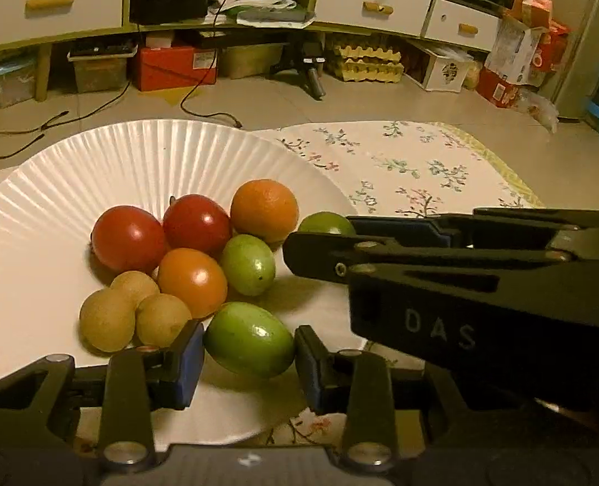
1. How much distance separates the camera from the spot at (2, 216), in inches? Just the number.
6.9
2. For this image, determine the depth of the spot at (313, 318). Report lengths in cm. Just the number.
19.1
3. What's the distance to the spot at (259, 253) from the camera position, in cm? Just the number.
19.9
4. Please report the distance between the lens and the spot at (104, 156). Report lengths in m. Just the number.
0.231
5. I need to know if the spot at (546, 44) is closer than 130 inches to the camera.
yes
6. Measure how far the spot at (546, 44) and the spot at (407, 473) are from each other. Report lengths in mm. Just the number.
1976
